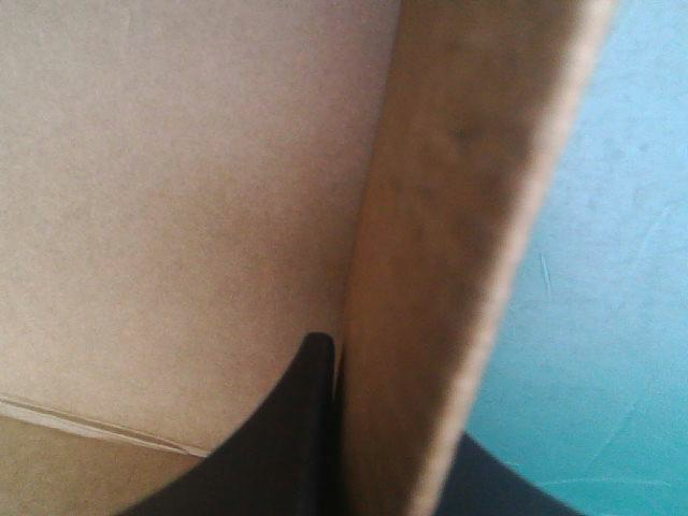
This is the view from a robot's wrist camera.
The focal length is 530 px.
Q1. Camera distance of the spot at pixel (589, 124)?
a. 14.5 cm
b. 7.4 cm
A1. a

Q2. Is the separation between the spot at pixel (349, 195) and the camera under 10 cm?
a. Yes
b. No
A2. b

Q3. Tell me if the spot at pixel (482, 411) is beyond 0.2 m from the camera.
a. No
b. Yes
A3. a

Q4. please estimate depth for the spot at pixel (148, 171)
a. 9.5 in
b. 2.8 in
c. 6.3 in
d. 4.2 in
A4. c

